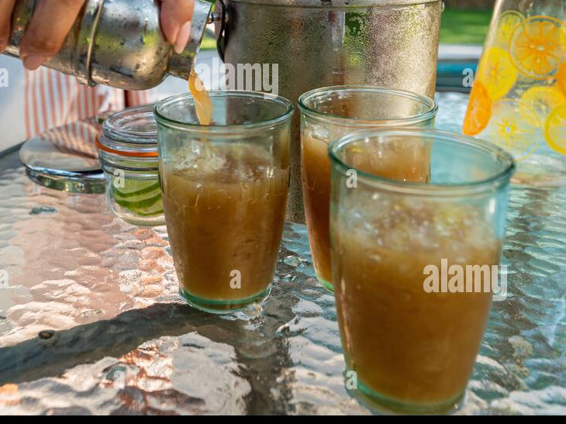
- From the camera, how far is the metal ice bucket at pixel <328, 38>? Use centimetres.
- The depth is 58 cm.
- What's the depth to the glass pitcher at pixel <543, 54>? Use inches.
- It's 27 in away.
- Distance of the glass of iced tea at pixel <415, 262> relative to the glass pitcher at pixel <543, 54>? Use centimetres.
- Around 34 cm, point to point.
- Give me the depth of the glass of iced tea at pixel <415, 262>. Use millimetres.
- 418 mm, roughly.
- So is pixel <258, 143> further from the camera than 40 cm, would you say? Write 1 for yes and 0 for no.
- 1
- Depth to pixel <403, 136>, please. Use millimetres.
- The depth is 482 mm.
